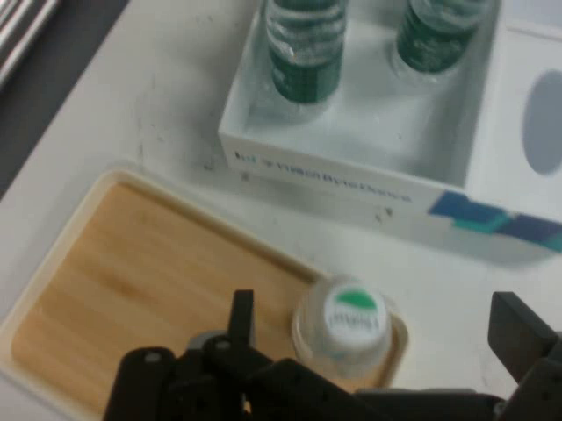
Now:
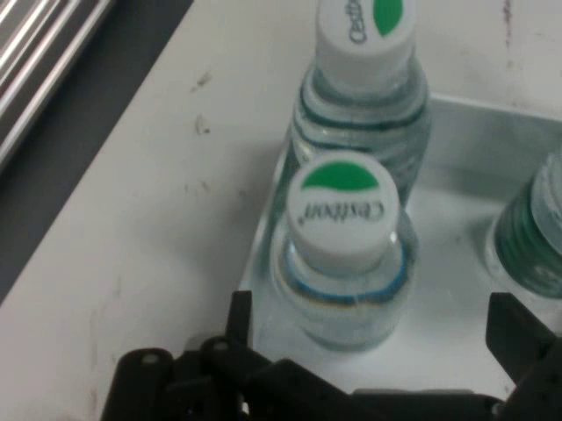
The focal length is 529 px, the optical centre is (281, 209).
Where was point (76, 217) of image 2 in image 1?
[117, 39]
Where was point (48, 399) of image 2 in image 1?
[107, 151]
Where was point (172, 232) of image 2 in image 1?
[186, 49]
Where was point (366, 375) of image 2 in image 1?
[316, 132]
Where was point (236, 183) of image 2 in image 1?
[230, 17]
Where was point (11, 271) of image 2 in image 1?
[40, 119]
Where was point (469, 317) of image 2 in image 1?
[381, 98]
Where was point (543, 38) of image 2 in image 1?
out of view
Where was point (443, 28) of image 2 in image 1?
out of view
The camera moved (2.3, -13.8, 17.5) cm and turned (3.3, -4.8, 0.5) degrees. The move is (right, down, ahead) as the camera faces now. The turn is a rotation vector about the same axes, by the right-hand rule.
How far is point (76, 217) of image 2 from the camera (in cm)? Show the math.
In image 1: (117, 39)
Lens distortion: small
Without the rotation = (117, 39) rotated by (-3.3, 4.8, -0.5) degrees = (165, 77)
Disparity in y = 77 - 217 = -140 px
Pixels from centre = 77 - 209 = -132 px
Depth = (focal length * move down - pixels from centre * move ahead) / disparity = (529 * (-13.8) - (-132) * 17.5) / (-140) = (-7300.2 - (-2310)) / (-140) = -4990.2 / (-140) = 35.6 cm
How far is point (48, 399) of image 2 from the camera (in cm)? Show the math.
In image 1: (107, 151)
Lens distortion: small
Without the rotation = (107, 151) rotated by (-3.3, 4.8, -0.5) degrees = (155, 184)
Disparity in y = 184 - 399 = -215 px
Pixels from centre = 184 - 209 = -25 px
Depth = (focal length * move down - pixels from centre * move ahead) / disparity = (529 * (-13.8) - (-25) * 17.5) / (-215) = (-7300.2 - (-437.5)) / (-215) = -6862.7 / (-215) = 31.9 cm
